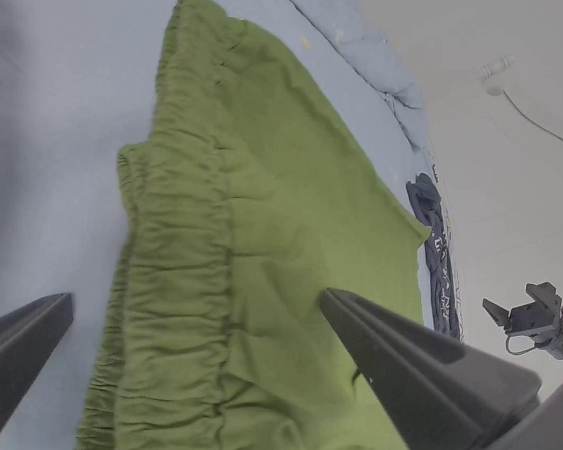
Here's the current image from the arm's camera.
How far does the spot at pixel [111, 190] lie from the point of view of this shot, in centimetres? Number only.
11
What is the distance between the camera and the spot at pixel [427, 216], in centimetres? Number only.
65
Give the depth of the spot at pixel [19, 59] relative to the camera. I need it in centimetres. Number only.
7
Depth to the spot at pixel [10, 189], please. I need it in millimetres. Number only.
72
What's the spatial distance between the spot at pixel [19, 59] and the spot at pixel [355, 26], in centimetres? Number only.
61
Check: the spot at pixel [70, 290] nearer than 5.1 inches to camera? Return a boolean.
True
